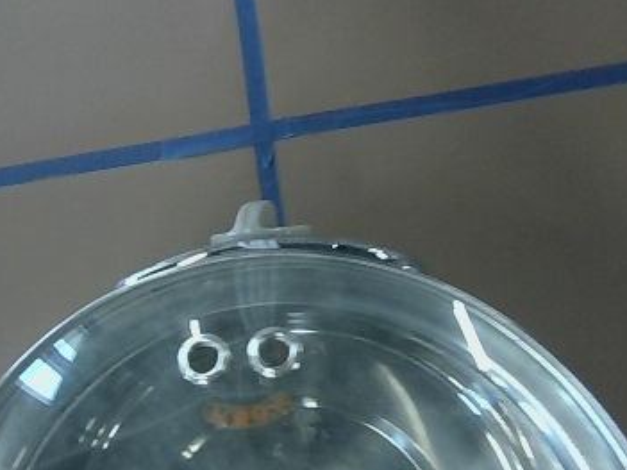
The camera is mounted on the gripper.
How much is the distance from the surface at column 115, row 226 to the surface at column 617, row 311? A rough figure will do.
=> approx. 24cm
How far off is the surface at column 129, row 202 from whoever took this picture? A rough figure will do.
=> approx. 41cm
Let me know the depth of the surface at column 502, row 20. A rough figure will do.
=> approx. 41cm
